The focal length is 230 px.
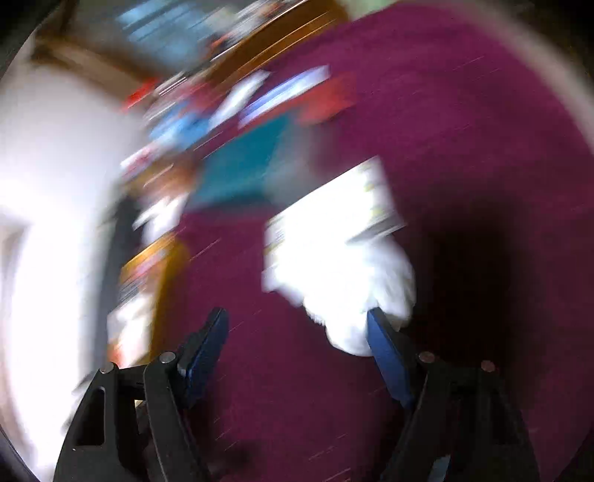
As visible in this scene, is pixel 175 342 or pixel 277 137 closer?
pixel 277 137

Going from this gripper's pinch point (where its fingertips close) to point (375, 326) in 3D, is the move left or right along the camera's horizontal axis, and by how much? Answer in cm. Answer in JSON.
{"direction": "right", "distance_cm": 3.6}

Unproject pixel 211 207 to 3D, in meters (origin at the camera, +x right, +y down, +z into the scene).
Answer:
(-0.092, -0.046, 0.234)

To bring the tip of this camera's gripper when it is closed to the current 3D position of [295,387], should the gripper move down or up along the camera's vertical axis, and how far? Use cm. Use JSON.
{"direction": "down", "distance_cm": 7.0}

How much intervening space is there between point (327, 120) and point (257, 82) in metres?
0.345

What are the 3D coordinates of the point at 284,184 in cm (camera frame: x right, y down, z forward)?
(-0.9, -5.0, 17.4)

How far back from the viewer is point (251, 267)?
0.229 meters

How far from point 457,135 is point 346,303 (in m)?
0.161

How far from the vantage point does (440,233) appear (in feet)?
0.421

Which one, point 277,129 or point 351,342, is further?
point 277,129

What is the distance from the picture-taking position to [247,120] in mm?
373

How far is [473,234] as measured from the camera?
0.372 ft

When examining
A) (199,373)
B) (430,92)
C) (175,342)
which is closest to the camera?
(199,373)

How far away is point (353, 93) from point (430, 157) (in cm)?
14.7

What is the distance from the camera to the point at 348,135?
20.7 cm

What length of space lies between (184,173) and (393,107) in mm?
382

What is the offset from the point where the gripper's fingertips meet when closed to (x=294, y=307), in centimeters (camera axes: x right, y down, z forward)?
(-0.3, 1.1, 5.1)

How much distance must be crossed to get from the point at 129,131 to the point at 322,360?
2.015m

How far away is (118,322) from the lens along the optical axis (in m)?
0.359

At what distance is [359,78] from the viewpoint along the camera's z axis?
0.757 ft

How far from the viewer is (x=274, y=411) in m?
0.155

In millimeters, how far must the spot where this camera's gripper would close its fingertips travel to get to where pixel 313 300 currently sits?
11

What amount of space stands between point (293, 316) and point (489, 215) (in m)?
0.165

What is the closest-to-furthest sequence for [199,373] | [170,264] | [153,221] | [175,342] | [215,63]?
[199,373]
[175,342]
[170,264]
[153,221]
[215,63]

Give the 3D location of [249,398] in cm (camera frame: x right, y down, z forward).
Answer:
(-4.3, 13.7, 17.4)

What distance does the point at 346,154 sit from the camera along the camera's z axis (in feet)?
0.659

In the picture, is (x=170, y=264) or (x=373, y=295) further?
(x=170, y=264)
